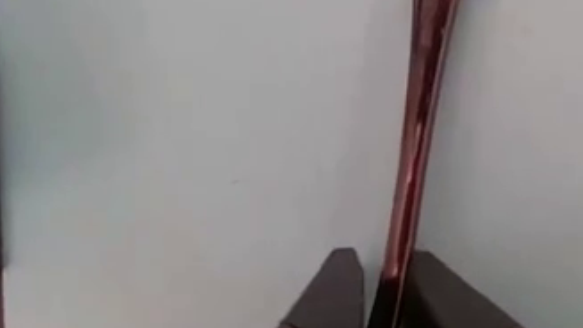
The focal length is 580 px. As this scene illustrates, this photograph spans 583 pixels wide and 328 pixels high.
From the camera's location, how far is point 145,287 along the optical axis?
0.128 m

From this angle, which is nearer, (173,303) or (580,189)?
(580,189)

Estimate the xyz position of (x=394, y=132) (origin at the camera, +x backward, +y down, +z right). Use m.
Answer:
(-0.112, -0.006, 0.020)

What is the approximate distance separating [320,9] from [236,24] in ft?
0.065

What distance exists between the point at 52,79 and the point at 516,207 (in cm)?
11.5

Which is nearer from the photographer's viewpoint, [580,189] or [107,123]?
[580,189]

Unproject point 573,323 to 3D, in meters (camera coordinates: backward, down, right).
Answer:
(-0.094, 0.027, 0.048)

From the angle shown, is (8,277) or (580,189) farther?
(8,277)

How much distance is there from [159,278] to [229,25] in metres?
0.058

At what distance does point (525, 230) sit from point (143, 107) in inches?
3.45

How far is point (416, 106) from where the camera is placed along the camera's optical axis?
0.111 meters

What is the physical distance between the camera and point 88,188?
14.0 cm

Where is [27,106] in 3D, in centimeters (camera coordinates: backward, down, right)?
(-15.2, -1.4, -6.6)

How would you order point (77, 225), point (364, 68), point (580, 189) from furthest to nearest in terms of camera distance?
point (77, 225), point (364, 68), point (580, 189)

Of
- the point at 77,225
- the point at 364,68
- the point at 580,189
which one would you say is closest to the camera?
the point at 580,189

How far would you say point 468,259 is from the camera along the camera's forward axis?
10.3cm

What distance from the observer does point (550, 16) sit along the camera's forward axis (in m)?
0.104

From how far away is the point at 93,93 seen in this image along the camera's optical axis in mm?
144

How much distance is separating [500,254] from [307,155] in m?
0.042

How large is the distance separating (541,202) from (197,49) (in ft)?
0.266

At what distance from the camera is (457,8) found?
11.1 centimetres

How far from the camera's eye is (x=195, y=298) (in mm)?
123

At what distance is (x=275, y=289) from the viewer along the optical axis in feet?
0.381
